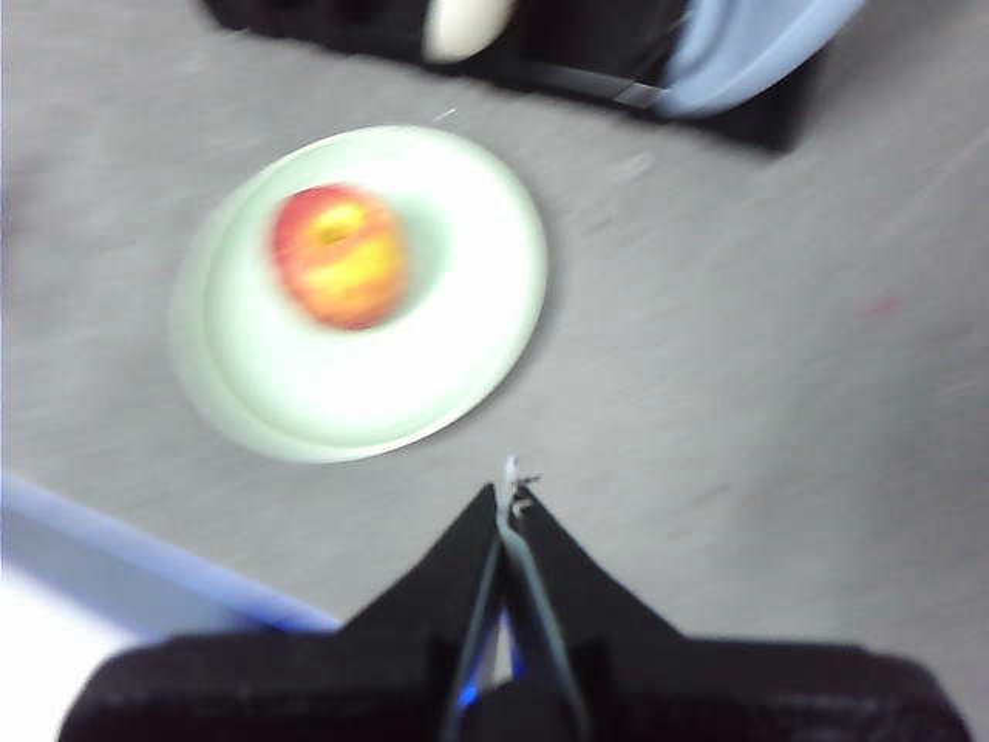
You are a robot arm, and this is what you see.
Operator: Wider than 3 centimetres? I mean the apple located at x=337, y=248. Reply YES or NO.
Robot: YES
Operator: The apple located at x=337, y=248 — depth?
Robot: The apple located at x=337, y=248 appears at a camera distance of 34.6 centimetres.
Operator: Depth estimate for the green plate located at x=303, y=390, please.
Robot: The green plate located at x=303, y=390 lies at roughly 38.9 centimetres from the camera.
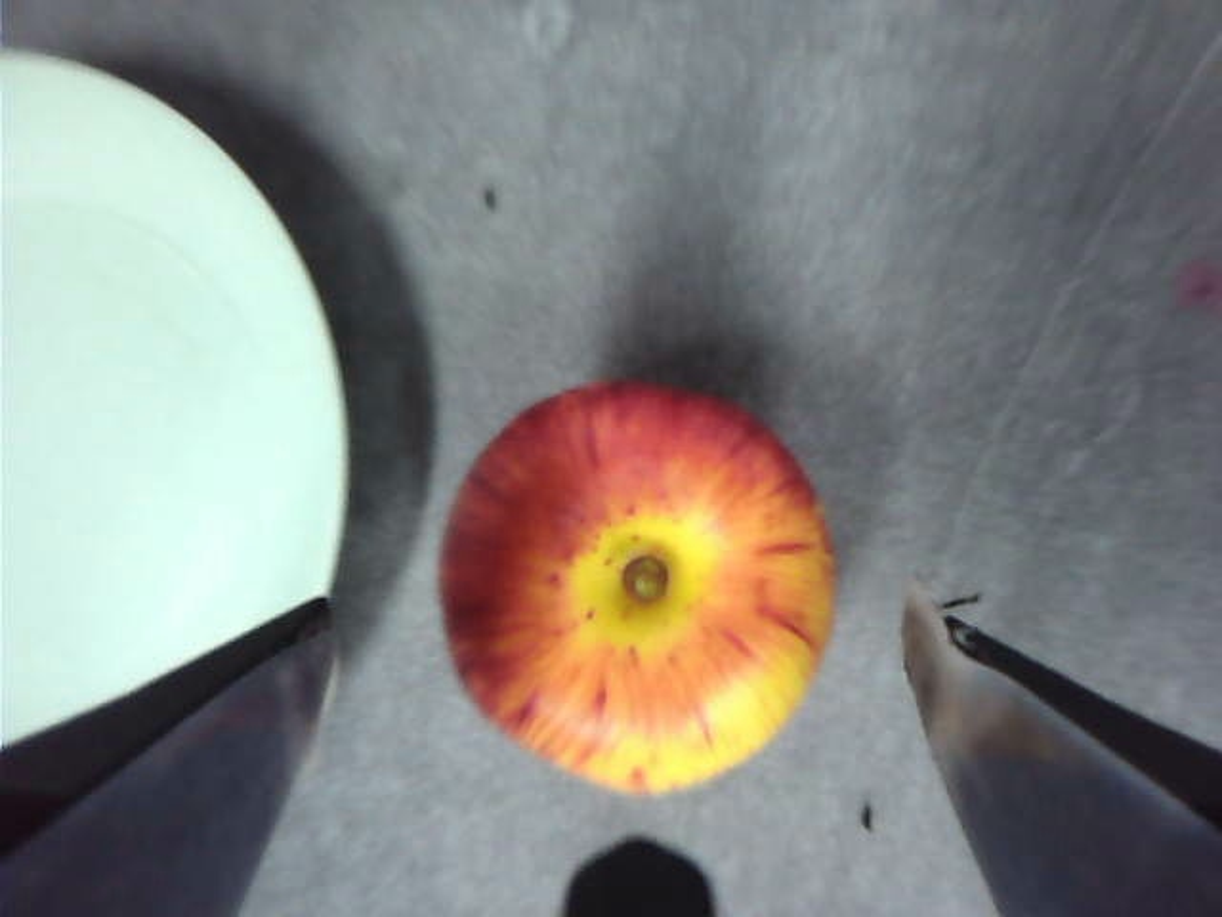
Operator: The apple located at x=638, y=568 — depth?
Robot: The apple located at x=638, y=568 appears at a camera distance of 13.9 centimetres.
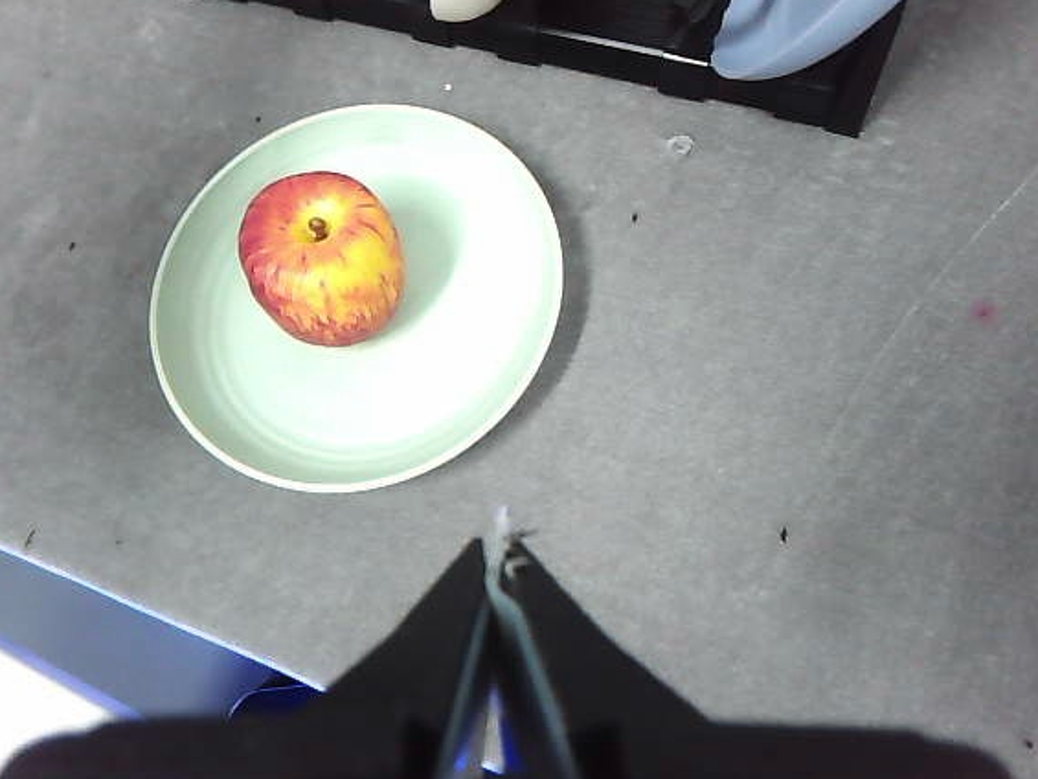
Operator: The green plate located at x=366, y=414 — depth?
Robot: The green plate located at x=366, y=414 appears at a camera distance of 38.6 centimetres.
